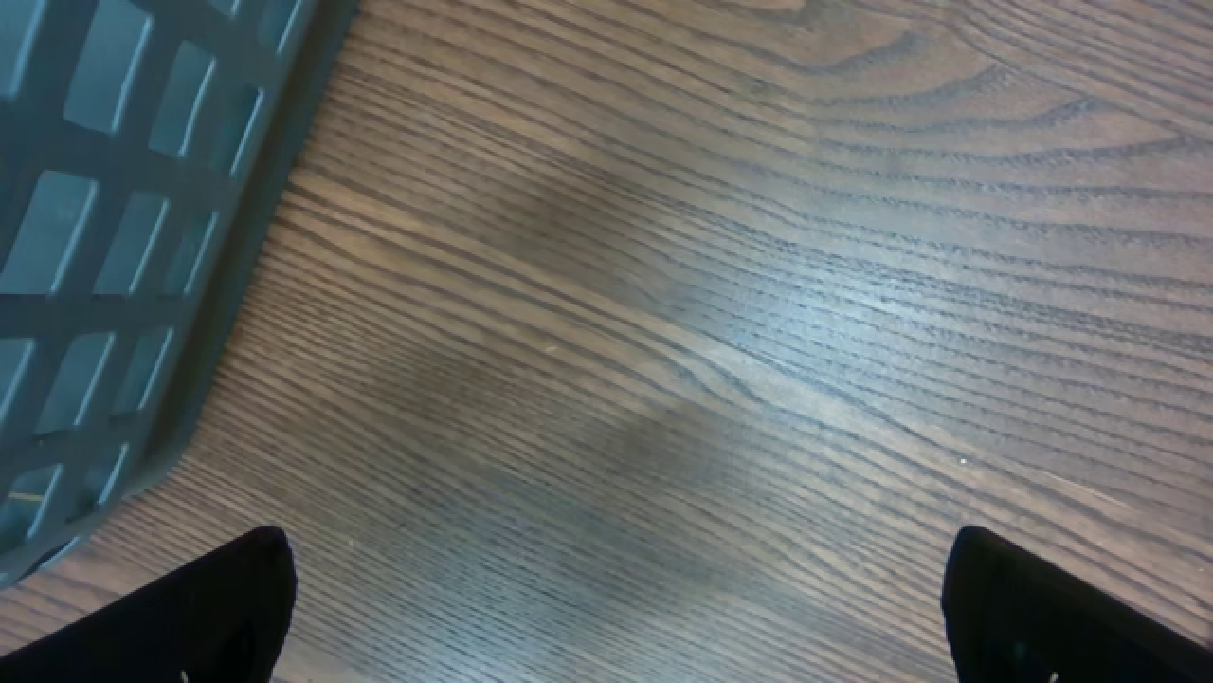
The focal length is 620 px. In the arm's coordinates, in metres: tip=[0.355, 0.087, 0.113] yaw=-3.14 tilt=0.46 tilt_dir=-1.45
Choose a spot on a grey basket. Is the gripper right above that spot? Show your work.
Grey basket: at (162, 88)
Spot straight below the gripper: (626, 440)
Offset right in the image ≈ -0.103 m
Offset up in the image ≈ 0.090 m
Image right, in the arm's axes = (cos(yaw), sin(yaw)) = (cos(-3.14), sin(-3.14)) = (-1.000, -0.002)
Image up, in the arm's axes = (-sin(yaw), cos(yaw)) = (0.002, -1.000)
Move = offset right × image right + offset up × image up = -0.103 × (-1.000, -0.002) + 0.090 × (0.002, -1.000) = (0.103, -0.090) m
Goal = tip + move = (0.355, 0.087) + (0.103, -0.090) = (0.458, -0.003) m
Length of the move = √(0.103² + (-0.090)²) = 0.137 m
Lined up (within 0.02 m)? 0.137 ≥ 0.02, so no
